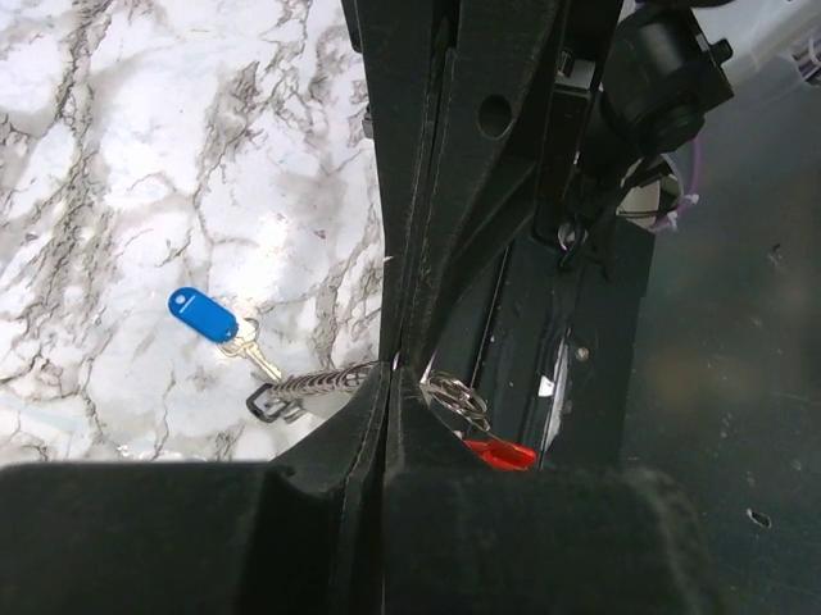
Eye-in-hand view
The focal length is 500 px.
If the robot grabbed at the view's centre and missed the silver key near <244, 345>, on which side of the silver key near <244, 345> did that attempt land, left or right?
right

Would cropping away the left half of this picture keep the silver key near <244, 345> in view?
no

